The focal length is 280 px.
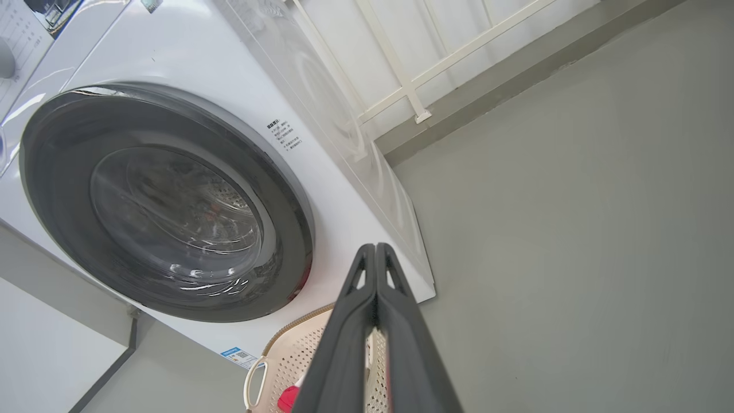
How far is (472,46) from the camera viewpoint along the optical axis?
1.196 meters

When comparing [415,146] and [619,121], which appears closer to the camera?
[619,121]

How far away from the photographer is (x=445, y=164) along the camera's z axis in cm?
111.5

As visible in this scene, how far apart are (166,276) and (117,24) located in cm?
47.1

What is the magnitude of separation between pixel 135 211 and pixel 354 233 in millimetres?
440

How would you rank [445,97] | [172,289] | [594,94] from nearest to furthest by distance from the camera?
[172,289], [594,94], [445,97]

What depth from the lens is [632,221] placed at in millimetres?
543

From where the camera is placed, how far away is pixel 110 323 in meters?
1.767

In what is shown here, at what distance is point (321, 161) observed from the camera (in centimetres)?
46.2

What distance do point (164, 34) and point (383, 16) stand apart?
3.749ft

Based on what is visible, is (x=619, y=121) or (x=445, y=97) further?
(x=445, y=97)

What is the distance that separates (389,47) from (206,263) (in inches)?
43.07

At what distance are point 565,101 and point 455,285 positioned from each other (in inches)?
31.36

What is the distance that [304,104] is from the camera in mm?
468

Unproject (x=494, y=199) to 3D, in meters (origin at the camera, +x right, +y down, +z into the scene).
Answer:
(0.387, -0.093, 0.819)

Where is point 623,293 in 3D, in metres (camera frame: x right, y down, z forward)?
(0.454, 0.108, 0.470)

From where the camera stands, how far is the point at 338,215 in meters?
0.525

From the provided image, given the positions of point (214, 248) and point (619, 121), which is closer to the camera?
point (214, 248)

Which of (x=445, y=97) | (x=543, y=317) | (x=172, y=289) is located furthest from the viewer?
(x=445, y=97)

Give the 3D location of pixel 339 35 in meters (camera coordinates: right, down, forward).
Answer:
(-0.102, -0.872, 1.237)

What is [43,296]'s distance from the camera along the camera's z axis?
1505 mm

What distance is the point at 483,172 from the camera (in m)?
0.940

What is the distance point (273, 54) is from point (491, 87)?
107.1 centimetres
